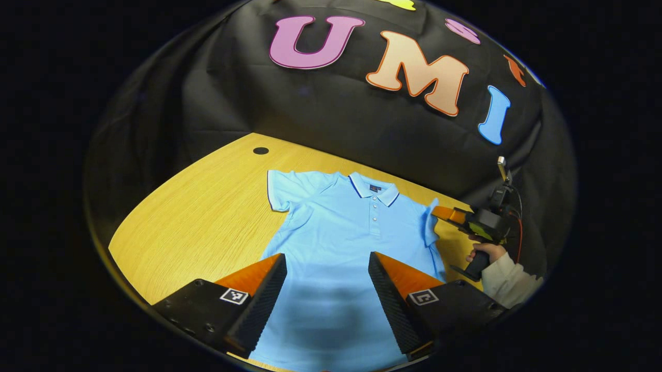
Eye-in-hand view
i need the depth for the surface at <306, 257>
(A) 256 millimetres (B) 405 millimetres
(A)
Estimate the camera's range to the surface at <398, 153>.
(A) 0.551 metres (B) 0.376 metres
(A)
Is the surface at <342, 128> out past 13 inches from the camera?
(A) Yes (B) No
(A)
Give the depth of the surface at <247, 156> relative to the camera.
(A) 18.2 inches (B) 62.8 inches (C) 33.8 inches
(A)
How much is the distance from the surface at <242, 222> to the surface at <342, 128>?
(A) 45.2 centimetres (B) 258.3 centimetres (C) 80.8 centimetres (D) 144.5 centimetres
(A)
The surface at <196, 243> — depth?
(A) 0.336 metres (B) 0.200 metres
(B)
